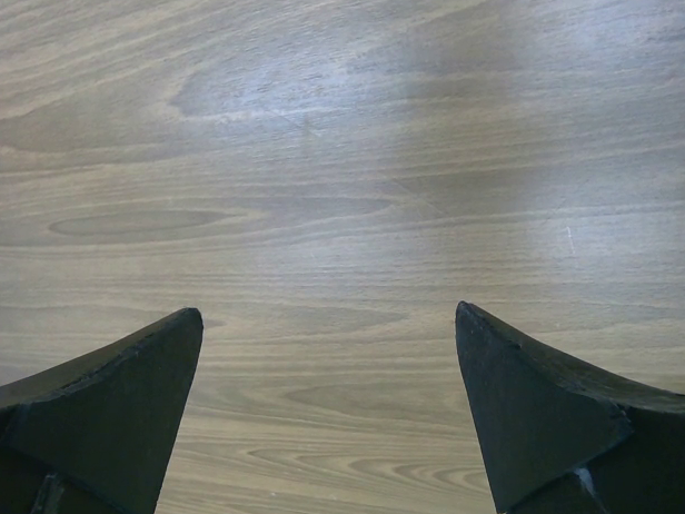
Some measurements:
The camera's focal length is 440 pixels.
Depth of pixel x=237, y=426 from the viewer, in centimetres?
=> about 36.0 cm
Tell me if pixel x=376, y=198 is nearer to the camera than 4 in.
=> no
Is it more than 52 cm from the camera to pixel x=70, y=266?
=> no
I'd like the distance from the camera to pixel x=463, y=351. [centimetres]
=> about 13.9 cm
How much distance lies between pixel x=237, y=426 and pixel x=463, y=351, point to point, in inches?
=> about 10.9 in
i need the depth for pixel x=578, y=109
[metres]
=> about 0.197 m
